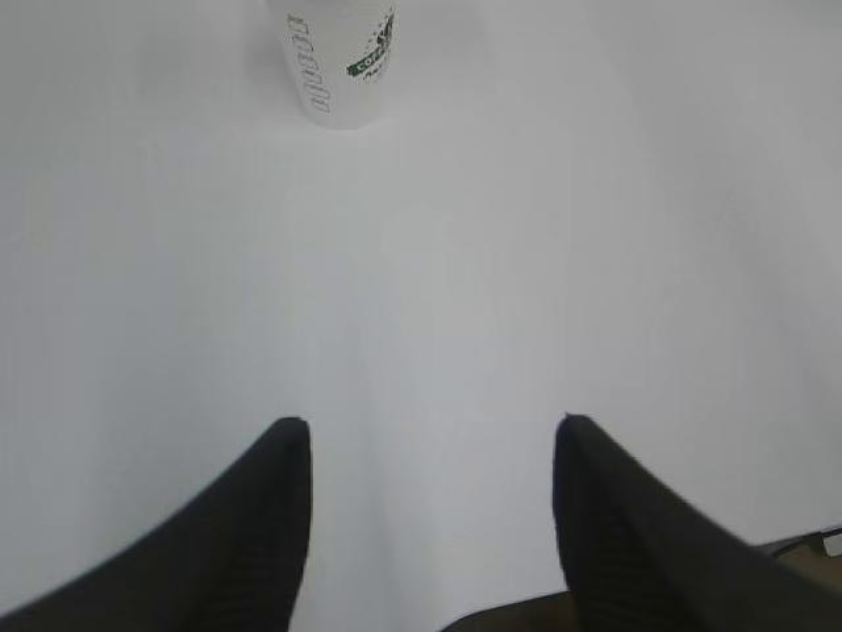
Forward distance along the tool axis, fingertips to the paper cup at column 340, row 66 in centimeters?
I'd say 30 cm.
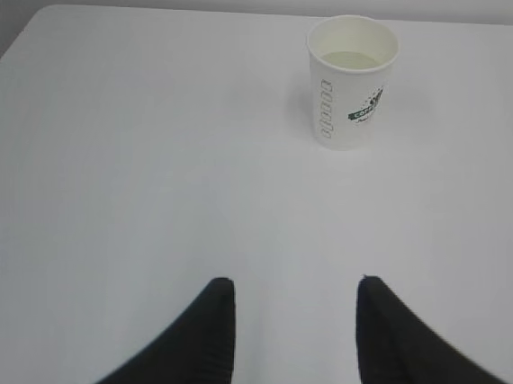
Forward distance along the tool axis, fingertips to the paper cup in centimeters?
I'd say 31 cm.
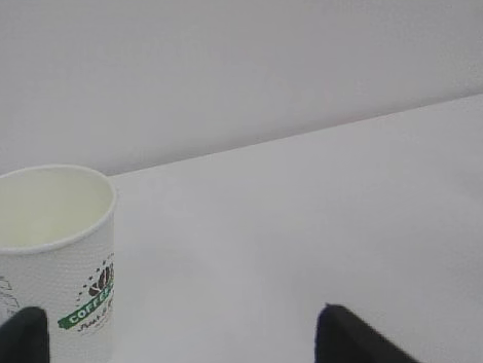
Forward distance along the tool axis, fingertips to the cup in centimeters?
I'd say 13 cm.
